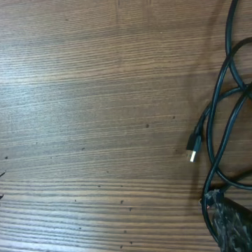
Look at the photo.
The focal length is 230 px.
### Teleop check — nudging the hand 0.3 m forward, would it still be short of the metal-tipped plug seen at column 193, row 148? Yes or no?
No.

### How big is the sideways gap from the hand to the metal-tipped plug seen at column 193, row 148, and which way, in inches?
Right 3.8 in.

